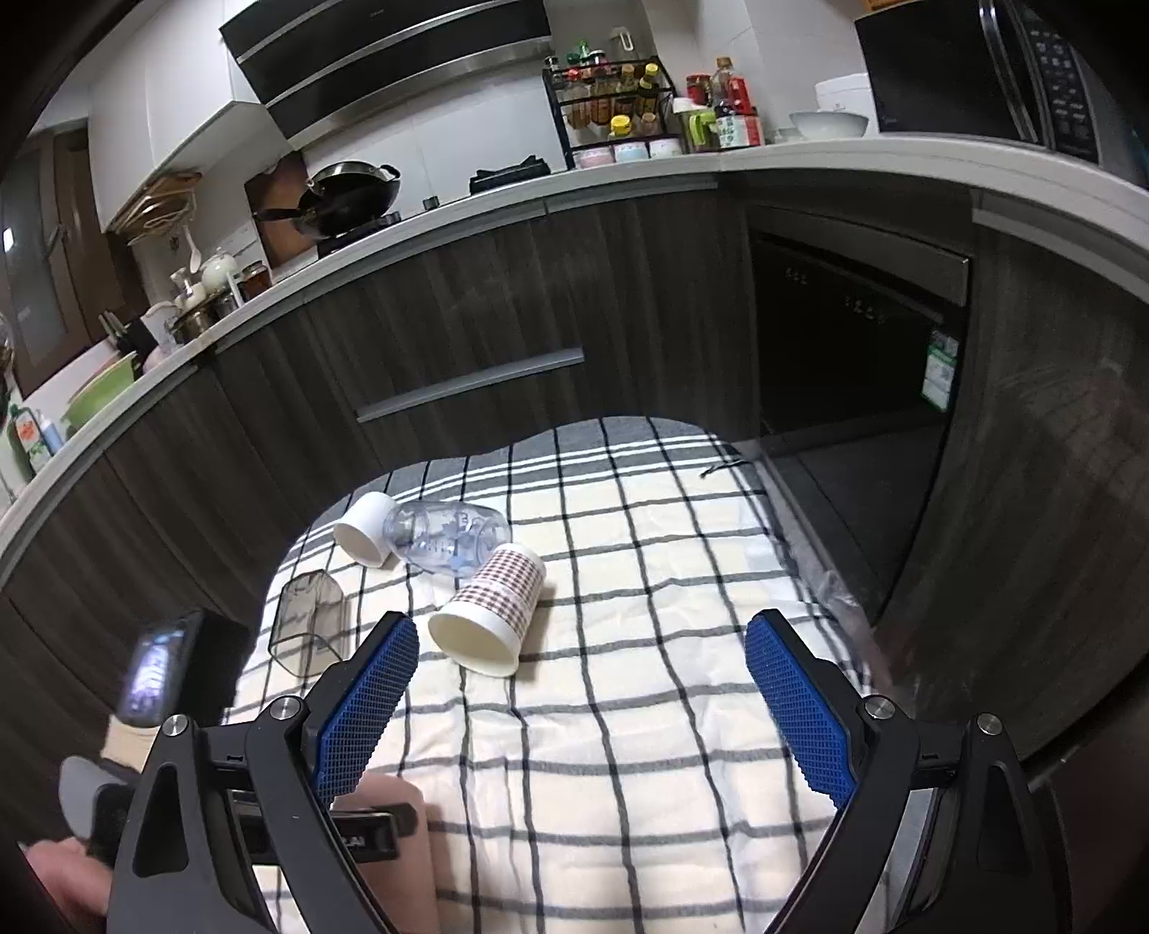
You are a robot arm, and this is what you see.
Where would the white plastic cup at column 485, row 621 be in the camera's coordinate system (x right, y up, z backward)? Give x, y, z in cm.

-6.6, -8.7, -28.9

